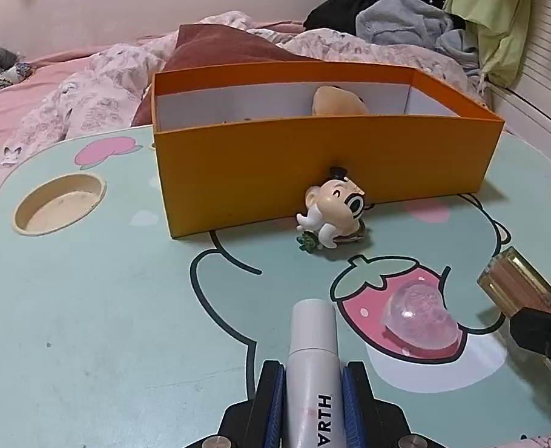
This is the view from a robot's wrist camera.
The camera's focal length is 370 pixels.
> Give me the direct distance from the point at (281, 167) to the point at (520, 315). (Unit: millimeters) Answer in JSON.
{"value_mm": 143}
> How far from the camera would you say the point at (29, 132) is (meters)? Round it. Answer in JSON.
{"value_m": 0.66}
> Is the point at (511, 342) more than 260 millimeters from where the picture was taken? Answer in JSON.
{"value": false}
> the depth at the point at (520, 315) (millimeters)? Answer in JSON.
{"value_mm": 131}
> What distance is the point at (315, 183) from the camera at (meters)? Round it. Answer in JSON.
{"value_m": 0.22}
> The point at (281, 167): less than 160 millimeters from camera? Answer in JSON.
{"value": false}
